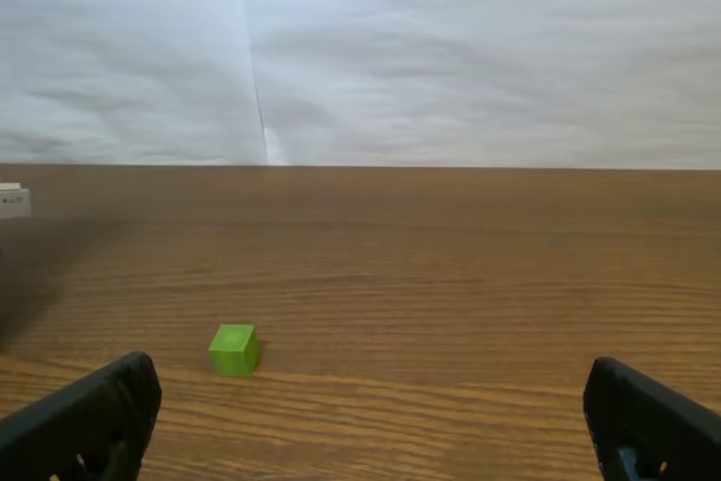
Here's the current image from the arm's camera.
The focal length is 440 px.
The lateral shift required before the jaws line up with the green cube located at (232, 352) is 99 millimeters to the left.
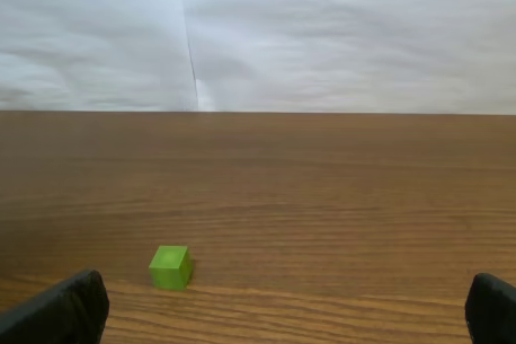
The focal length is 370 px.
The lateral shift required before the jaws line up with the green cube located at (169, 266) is 100 millimeters to the left.
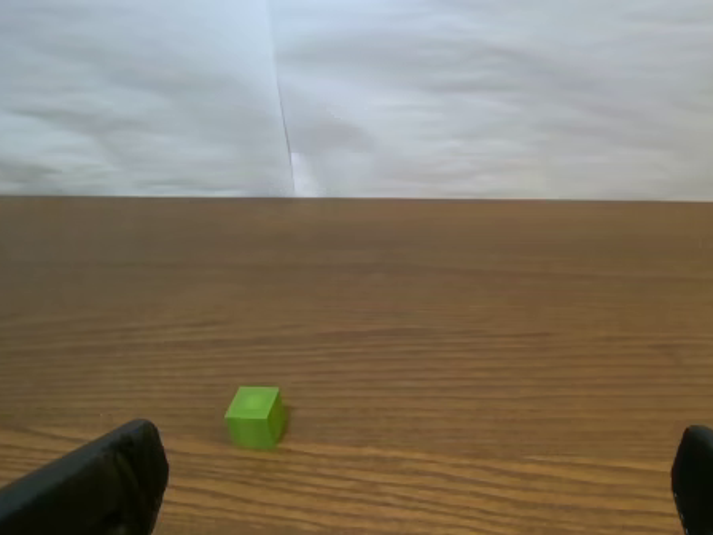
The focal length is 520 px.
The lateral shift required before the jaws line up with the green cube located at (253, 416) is 100 millimeters to the left.
